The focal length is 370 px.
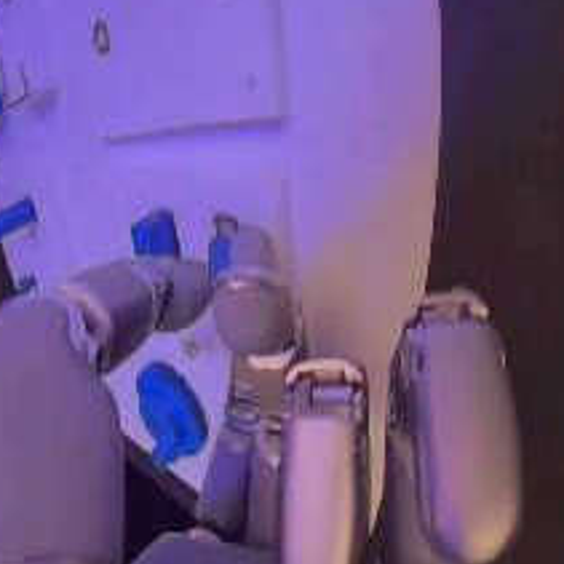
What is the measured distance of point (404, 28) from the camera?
0.100 m

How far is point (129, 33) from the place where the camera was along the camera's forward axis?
0.443 ft

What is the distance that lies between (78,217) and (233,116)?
0.467 feet

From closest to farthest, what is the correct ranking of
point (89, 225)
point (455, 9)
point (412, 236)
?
point (455, 9)
point (412, 236)
point (89, 225)

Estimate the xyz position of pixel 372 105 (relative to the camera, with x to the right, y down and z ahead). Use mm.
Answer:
(30, -45, 113)

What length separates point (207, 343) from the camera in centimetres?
19.3

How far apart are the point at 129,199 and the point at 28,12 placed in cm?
11.7

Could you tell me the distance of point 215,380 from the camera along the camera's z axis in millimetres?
205

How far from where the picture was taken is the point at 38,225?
0.796 ft

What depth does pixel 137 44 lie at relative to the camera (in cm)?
13.5

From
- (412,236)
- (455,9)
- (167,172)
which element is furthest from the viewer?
(167,172)

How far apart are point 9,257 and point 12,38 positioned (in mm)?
207

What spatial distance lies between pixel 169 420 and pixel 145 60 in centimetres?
17.4

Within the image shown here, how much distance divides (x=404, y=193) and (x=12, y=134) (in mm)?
284

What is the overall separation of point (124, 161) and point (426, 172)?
0.462ft

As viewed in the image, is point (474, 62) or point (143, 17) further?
point (143, 17)

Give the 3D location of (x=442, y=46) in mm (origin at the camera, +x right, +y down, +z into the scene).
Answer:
(50, -55, 98)

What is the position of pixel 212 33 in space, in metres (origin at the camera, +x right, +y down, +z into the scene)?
(-0.021, -0.073, 0.120)

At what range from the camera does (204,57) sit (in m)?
0.124

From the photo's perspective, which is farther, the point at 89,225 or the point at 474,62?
the point at 89,225

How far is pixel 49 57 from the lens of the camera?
17.1cm

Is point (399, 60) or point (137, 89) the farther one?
point (137, 89)

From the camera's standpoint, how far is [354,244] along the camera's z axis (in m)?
0.132
